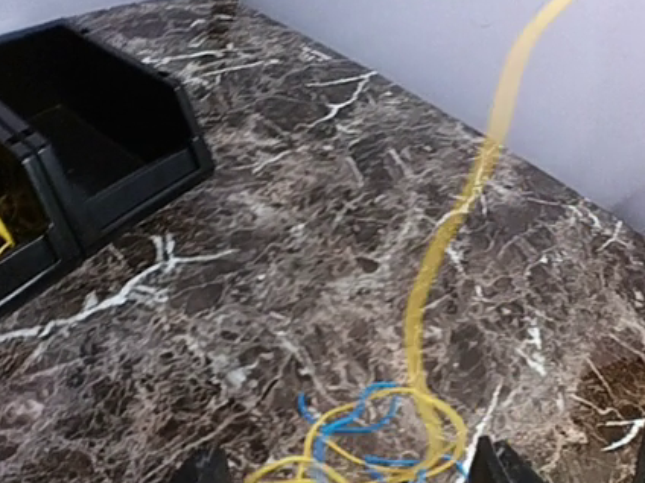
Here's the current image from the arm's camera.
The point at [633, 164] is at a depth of twenty-two inches.
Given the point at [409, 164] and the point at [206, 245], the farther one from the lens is the point at [409, 164].
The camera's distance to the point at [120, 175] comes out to fourteen inches.
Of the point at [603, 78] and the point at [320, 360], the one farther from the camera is the point at [603, 78].
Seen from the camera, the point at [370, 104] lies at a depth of twenty-two inches.
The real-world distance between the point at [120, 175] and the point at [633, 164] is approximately twenty-two inches.
